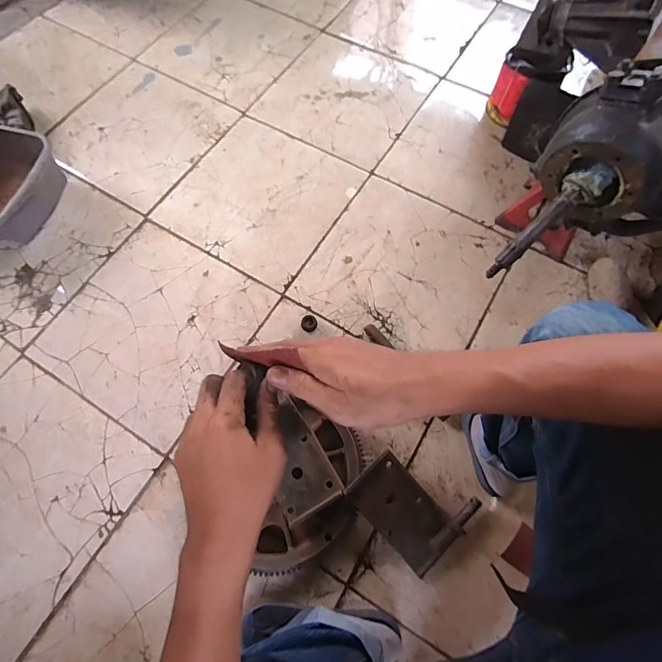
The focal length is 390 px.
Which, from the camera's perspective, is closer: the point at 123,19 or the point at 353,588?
the point at 353,588

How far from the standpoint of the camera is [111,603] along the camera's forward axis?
2.153 ft

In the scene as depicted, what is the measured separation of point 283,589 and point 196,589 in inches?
19.70

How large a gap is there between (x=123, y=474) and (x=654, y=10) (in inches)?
49.25

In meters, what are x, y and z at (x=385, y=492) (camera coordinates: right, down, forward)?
(0.096, 0.283, 0.683)

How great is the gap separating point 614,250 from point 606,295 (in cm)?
16.7

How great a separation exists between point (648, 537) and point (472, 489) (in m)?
0.391

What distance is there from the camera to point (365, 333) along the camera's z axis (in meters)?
0.825

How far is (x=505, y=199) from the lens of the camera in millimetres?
956

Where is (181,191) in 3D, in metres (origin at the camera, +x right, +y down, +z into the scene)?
(-0.377, -0.352, 0.983)

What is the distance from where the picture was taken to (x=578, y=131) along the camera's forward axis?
0.559 meters

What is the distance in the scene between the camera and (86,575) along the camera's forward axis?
67.6cm

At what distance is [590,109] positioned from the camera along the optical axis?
54.9cm

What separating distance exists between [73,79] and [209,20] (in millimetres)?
435

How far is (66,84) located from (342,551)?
4.580ft

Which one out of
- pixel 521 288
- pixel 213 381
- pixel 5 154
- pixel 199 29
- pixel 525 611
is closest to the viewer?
pixel 213 381

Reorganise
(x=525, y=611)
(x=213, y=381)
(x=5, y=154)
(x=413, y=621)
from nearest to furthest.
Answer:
(x=213, y=381)
(x=525, y=611)
(x=413, y=621)
(x=5, y=154)

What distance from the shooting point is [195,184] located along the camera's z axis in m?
0.986

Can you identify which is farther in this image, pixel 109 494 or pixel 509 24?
pixel 509 24

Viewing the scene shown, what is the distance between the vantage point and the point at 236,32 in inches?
46.60

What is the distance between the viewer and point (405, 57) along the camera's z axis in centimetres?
116.7

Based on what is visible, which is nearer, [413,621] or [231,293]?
[413,621]

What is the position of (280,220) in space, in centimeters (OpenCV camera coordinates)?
(-12.1, -26.7, 94.1)
